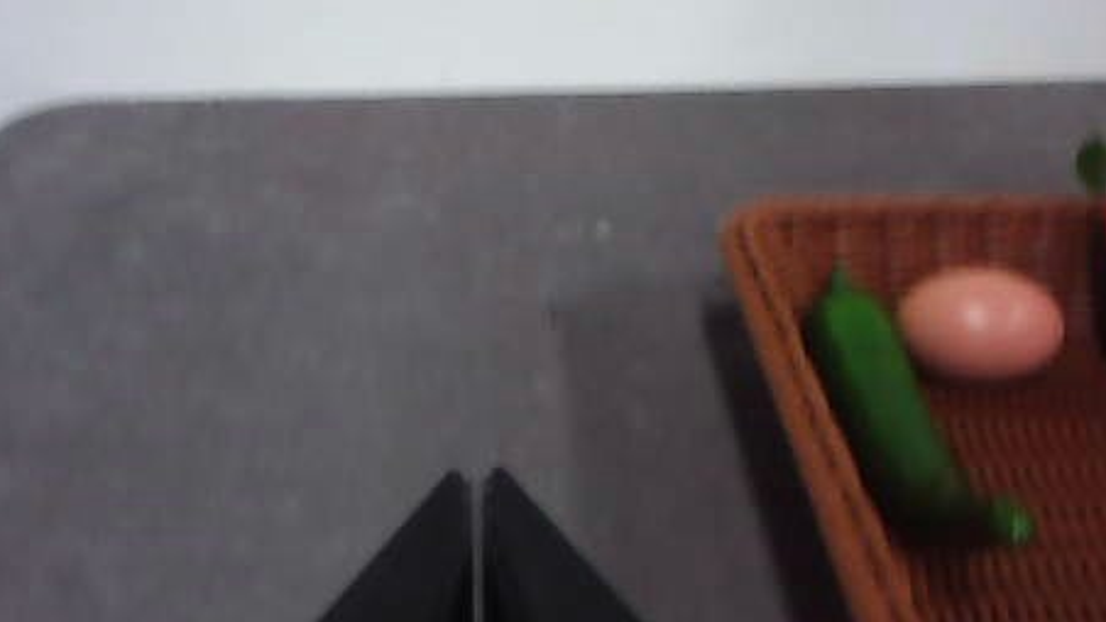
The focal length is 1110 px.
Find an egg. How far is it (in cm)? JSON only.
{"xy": [975, 319], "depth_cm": 41.3}
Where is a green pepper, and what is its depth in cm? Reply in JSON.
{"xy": [918, 488], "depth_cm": 34.4}
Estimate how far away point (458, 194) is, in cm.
61.7
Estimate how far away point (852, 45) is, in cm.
74.4
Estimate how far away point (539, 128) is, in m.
0.702
